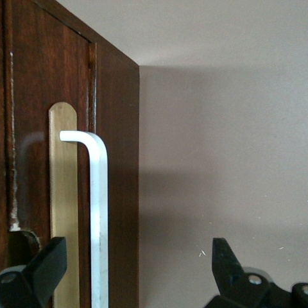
Input: What's the move from fingertips to the white loop handle at [99, 212], per gripper axis? I need it in m. Use signs: + is right and up and forward.
Output: (-0.027, +0.024, +0.007)
